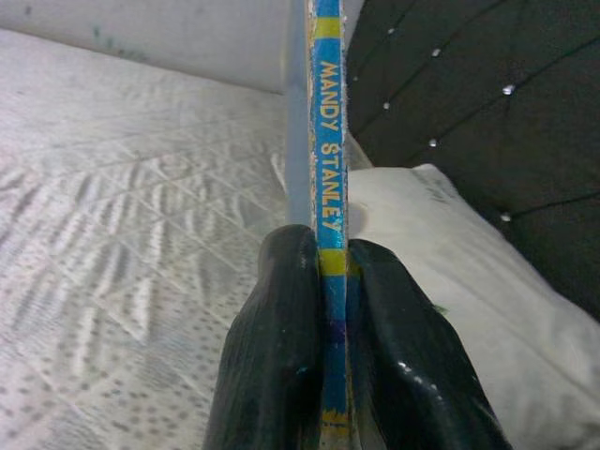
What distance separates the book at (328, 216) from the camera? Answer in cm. 8.9 centimeters.
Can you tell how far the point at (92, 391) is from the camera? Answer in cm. Around 41.4 centimeters.
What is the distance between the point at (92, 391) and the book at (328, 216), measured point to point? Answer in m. Best guess: 0.443 meters.
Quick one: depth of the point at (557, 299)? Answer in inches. That's 21.0 inches.
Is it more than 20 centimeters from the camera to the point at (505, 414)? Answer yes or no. yes
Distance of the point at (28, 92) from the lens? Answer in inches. It's roughly 35.6 inches from the lens.
